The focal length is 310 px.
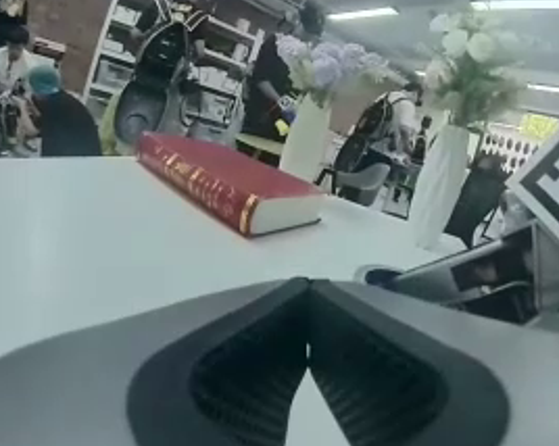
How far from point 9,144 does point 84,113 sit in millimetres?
549

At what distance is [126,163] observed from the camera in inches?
18.35

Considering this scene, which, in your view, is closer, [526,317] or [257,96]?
[526,317]

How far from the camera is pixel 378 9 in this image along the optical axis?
3068mm

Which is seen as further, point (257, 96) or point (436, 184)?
point (257, 96)

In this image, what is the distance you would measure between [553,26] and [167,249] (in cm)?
440.5

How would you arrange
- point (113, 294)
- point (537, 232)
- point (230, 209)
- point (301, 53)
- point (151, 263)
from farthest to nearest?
point (301, 53), point (230, 209), point (151, 263), point (113, 294), point (537, 232)

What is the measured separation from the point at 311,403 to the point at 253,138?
1.82 meters

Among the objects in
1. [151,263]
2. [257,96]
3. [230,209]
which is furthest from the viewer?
[257,96]

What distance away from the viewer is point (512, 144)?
17.095 feet

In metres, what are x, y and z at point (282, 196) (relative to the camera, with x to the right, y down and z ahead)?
(0.004, -0.031, 0.383)

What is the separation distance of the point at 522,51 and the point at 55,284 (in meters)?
0.62

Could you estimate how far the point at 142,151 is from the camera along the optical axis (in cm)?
47.6

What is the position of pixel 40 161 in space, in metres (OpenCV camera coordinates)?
(-0.311, -0.062, 0.356)

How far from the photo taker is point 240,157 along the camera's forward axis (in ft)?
1.81

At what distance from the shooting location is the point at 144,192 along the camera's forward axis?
0.39 meters

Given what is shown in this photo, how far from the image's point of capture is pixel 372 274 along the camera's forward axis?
0.829ft

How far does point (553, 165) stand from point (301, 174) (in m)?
0.44

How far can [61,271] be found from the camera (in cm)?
20.9

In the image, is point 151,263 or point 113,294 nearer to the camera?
point 113,294

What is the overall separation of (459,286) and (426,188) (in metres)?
0.32

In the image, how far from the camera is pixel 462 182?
1.571 ft

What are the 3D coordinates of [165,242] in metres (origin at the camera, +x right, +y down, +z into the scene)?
(-0.107, 0.021, 0.300)
